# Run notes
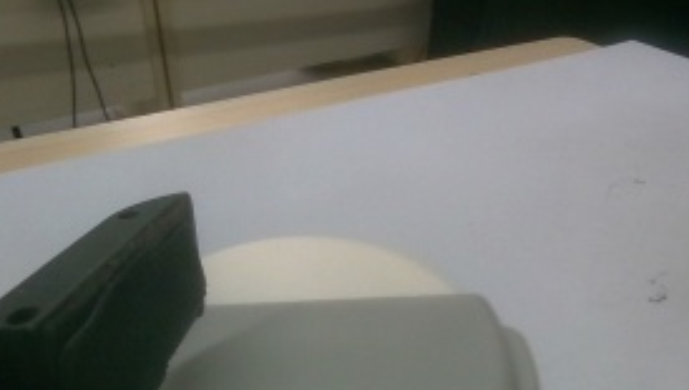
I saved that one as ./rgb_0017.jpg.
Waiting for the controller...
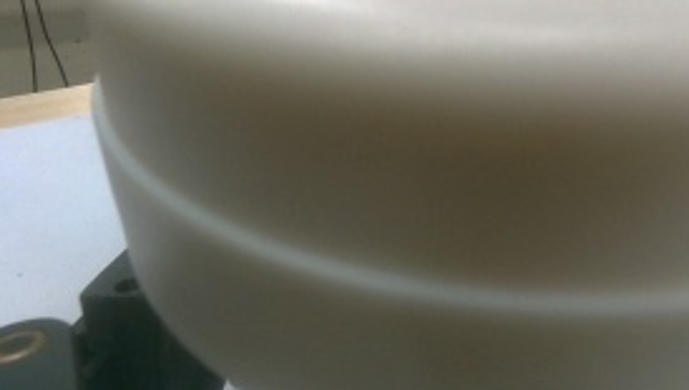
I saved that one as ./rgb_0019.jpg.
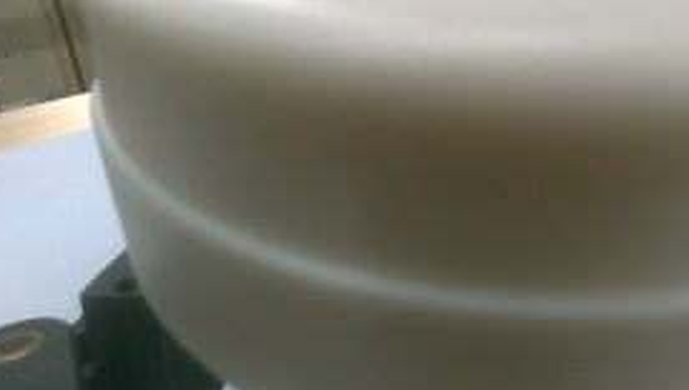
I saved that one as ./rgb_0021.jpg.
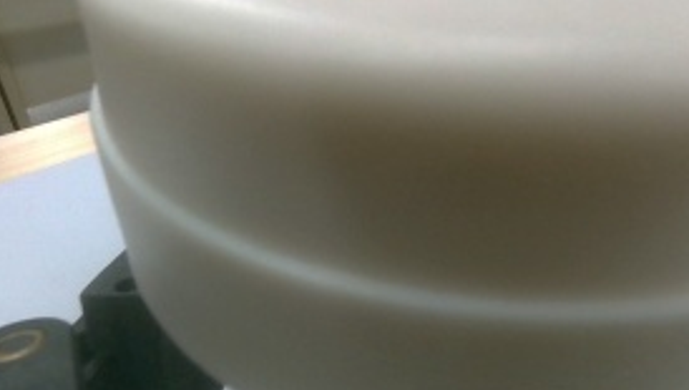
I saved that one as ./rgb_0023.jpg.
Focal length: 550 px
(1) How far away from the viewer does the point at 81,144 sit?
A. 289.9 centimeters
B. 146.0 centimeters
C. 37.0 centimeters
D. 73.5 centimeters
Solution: C. 37.0 centimeters
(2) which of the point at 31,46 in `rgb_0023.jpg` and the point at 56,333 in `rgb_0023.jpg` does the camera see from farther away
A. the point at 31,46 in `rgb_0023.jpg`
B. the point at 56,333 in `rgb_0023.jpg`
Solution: A. the point at 31,46 in `rgb_0023.jpg`
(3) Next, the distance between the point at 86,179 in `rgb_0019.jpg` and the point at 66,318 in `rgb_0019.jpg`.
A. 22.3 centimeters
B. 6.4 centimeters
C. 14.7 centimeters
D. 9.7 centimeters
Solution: D. 9.7 centimeters
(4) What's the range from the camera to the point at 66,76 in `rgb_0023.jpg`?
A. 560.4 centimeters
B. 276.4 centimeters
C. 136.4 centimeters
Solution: C. 136.4 centimeters
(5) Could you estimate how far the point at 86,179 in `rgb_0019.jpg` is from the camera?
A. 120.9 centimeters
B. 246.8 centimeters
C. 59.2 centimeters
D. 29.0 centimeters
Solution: D. 29.0 centimeters
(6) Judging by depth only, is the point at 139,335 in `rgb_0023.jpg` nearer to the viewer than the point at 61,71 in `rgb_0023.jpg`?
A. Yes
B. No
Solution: A. Yes
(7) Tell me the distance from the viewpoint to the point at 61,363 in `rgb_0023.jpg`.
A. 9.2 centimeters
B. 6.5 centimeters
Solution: B. 6.5 centimeters
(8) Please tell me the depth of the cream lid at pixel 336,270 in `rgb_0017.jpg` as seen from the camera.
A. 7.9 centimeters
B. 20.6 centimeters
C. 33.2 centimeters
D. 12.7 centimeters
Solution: D. 12.7 centimeters
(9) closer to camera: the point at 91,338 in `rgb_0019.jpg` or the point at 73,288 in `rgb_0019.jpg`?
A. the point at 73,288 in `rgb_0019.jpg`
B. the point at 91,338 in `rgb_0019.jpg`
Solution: B. the point at 91,338 in `rgb_0019.jpg`
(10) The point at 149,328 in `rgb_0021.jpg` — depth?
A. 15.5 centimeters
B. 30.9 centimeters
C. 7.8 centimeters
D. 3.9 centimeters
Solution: C. 7.8 centimeters
